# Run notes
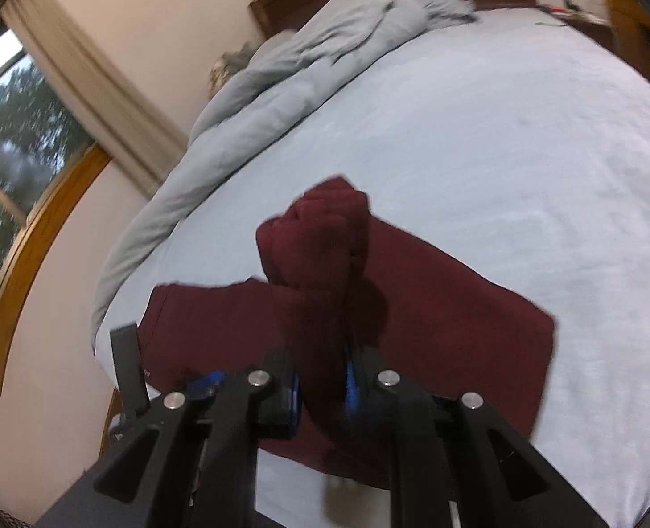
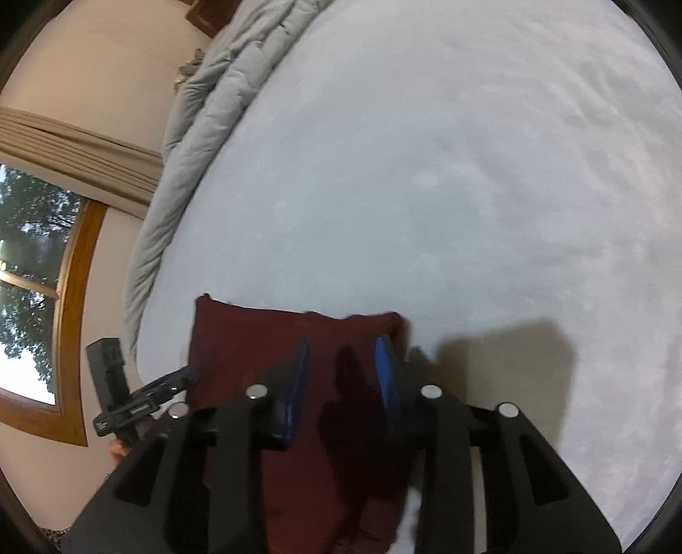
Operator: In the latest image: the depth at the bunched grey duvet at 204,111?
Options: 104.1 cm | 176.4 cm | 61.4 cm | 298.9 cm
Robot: 61.4 cm
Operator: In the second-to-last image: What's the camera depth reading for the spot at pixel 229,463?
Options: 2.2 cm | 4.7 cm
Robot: 4.7 cm
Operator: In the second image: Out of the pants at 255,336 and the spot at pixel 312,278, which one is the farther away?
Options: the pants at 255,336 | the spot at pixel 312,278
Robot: the spot at pixel 312,278
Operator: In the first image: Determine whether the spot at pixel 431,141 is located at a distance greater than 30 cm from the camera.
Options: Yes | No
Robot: Yes
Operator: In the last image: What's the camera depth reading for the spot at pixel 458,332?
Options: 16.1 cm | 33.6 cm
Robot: 16.1 cm
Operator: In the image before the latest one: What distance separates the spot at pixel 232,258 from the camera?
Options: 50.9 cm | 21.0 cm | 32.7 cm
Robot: 50.9 cm
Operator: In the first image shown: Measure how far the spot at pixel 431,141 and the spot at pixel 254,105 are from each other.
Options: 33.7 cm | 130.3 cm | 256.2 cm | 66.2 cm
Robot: 66.2 cm
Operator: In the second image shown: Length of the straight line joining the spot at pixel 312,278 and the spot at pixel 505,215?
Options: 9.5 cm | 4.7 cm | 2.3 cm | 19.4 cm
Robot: 19.4 cm
